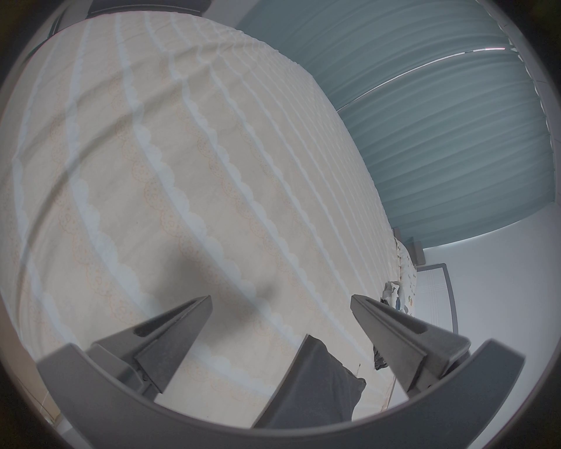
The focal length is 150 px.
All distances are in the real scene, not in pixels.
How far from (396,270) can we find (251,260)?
109.1cm

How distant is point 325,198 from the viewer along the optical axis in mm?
330

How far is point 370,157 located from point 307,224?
1381 millimetres

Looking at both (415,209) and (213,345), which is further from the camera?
(415,209)

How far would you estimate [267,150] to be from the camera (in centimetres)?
23.3

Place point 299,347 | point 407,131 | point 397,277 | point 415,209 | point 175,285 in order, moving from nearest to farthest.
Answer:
point 175,285 < point 299,347 < point 397,277 < point 407,131 < point 415,209

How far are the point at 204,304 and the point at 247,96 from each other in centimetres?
33.0

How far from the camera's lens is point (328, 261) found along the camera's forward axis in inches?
10.88

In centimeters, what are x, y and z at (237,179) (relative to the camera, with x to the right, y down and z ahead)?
(-5.3, -5.6, 18.0)

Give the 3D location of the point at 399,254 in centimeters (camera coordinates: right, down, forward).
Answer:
(98.9, 24.4, 103.8)

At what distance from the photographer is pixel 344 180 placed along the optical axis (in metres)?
0.47

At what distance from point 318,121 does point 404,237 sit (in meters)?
1.71

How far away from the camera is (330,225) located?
0.32m

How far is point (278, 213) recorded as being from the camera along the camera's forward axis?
215 millimetres

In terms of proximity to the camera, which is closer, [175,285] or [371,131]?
[175,285]

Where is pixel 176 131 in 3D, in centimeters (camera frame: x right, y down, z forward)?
(-11.6, -10.5, 13.3)

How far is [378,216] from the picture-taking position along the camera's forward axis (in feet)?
2.57

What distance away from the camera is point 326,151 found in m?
0.43

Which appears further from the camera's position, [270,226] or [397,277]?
[397,277]

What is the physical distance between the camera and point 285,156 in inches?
10.34

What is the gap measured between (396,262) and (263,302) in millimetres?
1118

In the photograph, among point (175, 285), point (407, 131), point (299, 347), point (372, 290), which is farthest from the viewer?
point (407, 131)
